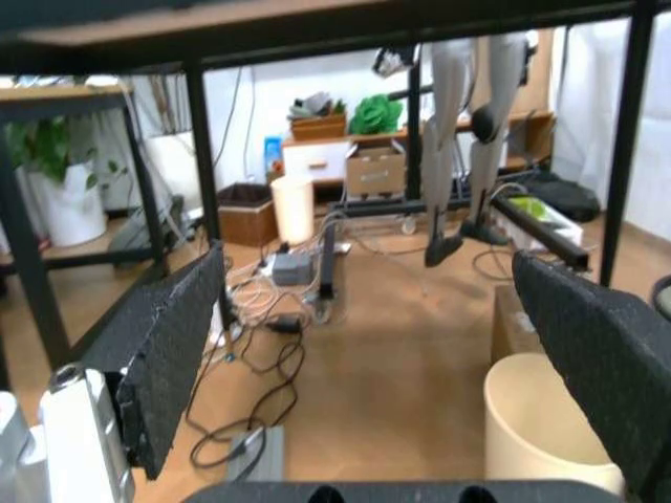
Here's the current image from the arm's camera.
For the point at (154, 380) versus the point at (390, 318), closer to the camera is the point at (154, 380).
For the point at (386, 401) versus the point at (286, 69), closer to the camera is the point at (386, 401).
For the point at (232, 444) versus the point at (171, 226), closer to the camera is the point at (232, 444).
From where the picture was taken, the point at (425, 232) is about 1.95 meters away.
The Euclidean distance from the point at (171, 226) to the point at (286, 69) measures 1.16 meters.
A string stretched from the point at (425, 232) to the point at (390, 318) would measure 0.74 meters.
